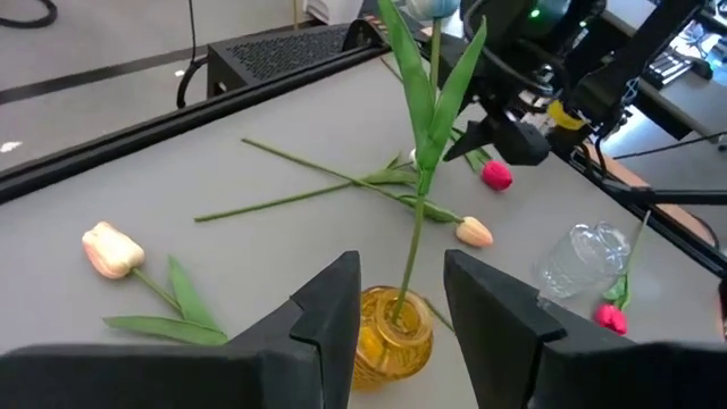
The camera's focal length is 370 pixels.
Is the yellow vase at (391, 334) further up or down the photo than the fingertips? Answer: The yellow vase at (391, 334) is further down in the photo.
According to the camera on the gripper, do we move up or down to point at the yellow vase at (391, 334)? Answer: Go down to aim at the yellow vase at (391, 334).
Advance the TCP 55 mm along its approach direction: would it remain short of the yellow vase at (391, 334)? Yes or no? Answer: Yes.
